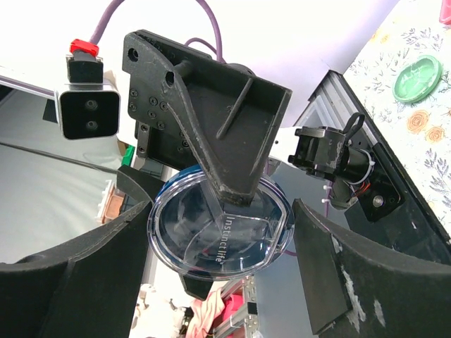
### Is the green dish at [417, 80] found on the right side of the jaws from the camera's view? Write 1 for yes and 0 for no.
1

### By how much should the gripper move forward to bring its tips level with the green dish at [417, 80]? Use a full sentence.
The along-axis distance from the fingertips to the green dish at [417, 80] works out to 0.311 m.

